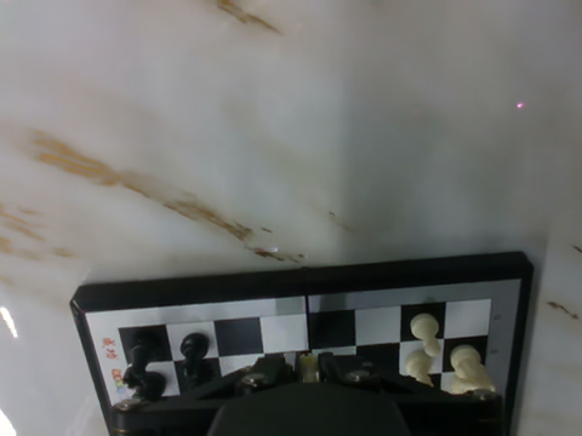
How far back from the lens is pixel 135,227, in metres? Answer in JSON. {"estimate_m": 0.253}
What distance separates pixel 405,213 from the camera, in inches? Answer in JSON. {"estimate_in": 9.9}
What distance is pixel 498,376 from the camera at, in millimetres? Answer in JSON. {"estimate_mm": 279}
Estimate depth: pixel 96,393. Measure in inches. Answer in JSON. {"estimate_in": 11.7}
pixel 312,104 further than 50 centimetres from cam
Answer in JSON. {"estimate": false}
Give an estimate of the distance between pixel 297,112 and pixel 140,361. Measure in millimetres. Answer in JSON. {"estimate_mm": 135}
